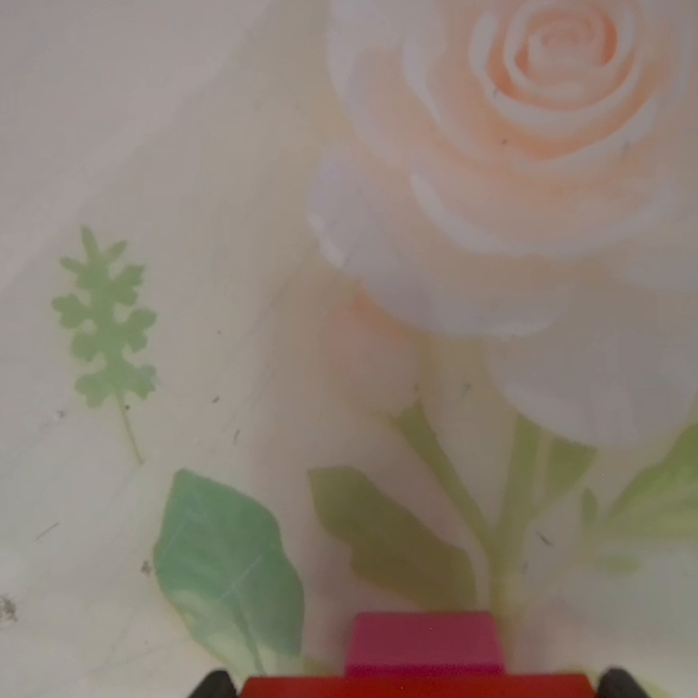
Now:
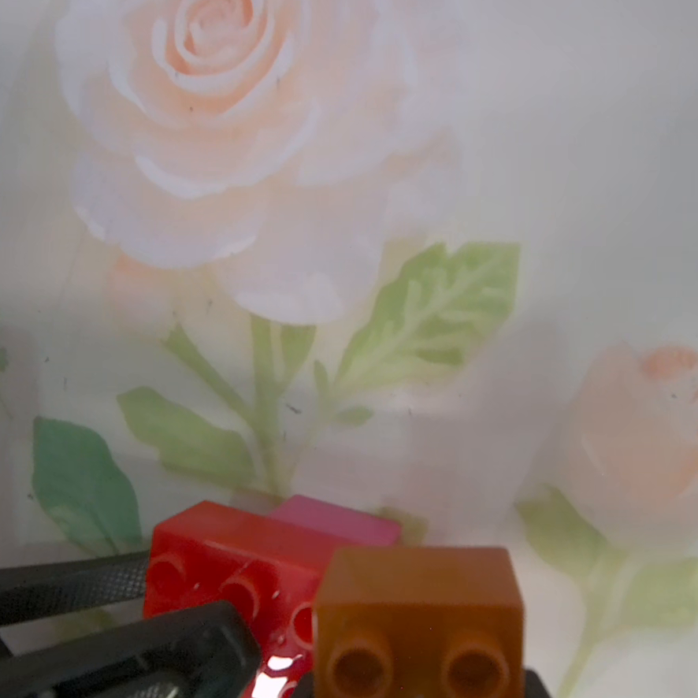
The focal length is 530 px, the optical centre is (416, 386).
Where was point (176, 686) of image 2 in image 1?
moved
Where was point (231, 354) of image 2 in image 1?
[480, 455]
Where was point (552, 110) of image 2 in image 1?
out of view
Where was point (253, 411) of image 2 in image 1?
[492, 531]
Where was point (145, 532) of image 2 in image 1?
[306, 646]
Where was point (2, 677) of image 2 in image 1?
moved
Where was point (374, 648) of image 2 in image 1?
moved
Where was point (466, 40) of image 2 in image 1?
out of view
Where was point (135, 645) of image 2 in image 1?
moved
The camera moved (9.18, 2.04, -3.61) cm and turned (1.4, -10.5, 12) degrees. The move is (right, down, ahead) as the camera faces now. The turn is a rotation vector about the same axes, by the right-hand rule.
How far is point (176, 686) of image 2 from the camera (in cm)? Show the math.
Match in image 1: it moved, so can't triangulate
Depth ≈ 10.4 cm
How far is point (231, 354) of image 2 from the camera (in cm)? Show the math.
Match in image 1: (480, 455)
Lens distortion: small
Corrected for the turn = (480, 455) rotated by (-1.4, 10.5, -12) degrees = (597, 445)
Shift in x = 597 - 231 = 366 px
Pixels from centre = 597 - 416 = 181 px
Depth = (focal length * move right - pixels from centre * move ahead) / shift = (530 * 9.18 - 181 * (-3.61)) / 366 = (4865.4 - (-653.41)) / 366 = 5518.81 / 366 = 15.1 cm
